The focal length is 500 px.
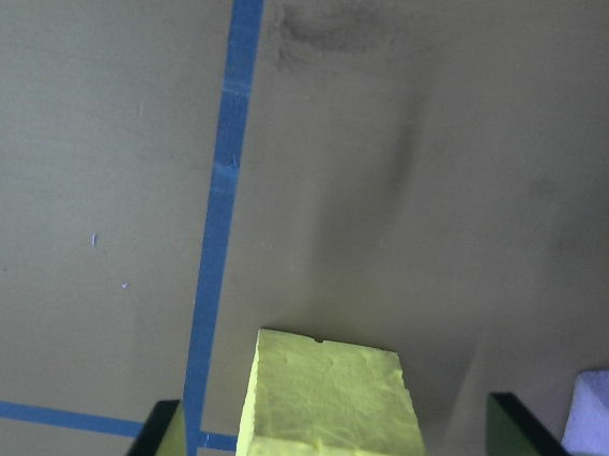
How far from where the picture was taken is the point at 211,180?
0.19 metres

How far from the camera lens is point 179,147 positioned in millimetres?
182

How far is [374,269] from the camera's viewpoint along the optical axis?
0.20 m

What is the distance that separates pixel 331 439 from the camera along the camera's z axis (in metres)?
0.16

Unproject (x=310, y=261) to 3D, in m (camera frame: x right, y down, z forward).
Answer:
(0.003, 0.014, 0.201)

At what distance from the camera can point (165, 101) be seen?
175mm

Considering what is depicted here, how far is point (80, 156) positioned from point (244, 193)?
0.205 feet

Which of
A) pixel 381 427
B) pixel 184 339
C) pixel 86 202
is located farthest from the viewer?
pixel 184 339

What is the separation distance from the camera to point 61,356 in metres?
0.22

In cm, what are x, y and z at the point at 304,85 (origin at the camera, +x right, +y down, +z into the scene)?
(0.0, -5.0, 17.3)

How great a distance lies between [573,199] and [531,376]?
0.278 ft

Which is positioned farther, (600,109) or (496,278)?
(496,278)

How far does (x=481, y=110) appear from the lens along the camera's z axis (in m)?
0.18

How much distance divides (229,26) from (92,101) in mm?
56

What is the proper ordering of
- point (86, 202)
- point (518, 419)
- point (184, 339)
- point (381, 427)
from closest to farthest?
point (518, 419) → point (381, 427) → point (86, 202) → point (184, 339)

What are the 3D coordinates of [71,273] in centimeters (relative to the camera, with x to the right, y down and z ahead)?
(-9.7, 1.9, 20.4)

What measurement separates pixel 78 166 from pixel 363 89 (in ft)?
0.36

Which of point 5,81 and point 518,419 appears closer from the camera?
point 518,419

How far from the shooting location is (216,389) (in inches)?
8.97

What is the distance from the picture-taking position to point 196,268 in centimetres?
20.3

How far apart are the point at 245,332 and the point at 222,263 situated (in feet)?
0.11
